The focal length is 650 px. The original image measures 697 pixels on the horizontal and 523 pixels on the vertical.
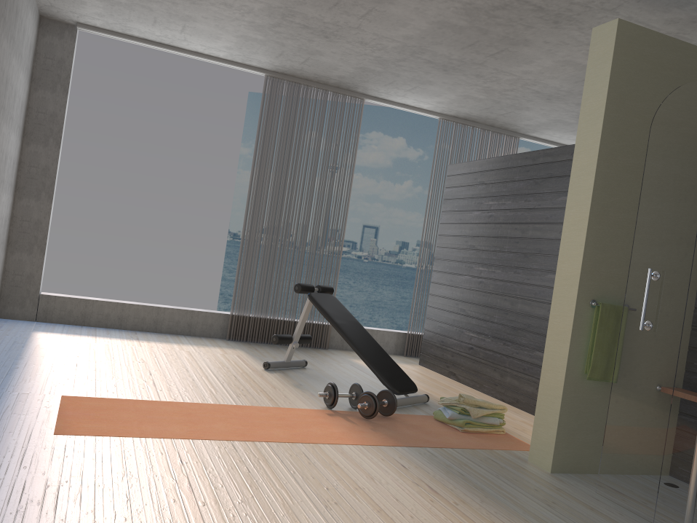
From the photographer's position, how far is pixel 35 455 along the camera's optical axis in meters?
2.68

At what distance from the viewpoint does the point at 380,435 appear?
3795 millimetres

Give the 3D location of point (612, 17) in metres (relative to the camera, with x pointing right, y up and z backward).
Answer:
(1.68, 1.55, -4.12)

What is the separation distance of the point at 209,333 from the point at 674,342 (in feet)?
15.3

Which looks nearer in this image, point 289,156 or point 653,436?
point 653,436

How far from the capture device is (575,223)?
11.9 ft

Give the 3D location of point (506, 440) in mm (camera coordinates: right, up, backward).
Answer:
(1011, -1142, -4125)

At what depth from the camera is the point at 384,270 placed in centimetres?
3619

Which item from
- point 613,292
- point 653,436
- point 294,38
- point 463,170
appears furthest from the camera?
point 463,170

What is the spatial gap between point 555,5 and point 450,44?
1.08 metres

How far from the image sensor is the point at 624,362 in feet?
10.5

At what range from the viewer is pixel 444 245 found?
21.9ft

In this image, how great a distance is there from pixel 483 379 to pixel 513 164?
1937 millimetres

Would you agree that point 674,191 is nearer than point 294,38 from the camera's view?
Yes

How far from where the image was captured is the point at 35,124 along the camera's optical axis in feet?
19.3

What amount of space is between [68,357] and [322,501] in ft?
9.20

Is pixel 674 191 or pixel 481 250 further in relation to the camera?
pixel 481 250

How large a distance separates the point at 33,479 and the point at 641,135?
3.44 metres

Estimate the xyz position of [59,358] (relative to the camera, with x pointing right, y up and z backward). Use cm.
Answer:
(-206, -69, -457)

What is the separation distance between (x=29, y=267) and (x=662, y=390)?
5.32m

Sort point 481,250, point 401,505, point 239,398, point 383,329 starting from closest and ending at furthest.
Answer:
point 401,505, point 239,398, point 481,250, point 383,329

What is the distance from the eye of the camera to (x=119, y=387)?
400 cm

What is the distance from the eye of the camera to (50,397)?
11.7ft
